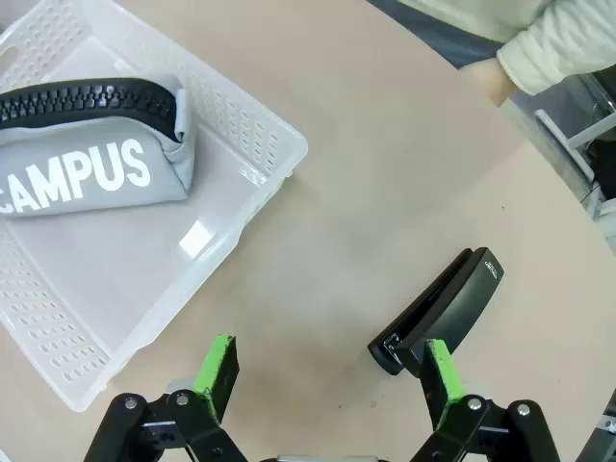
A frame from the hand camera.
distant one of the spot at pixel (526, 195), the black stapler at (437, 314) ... The spot at pixel (526, 195)
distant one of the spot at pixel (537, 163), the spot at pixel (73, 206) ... The spot at pixel (537, 163)
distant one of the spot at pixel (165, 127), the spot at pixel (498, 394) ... The spot at pixel (498, 394)
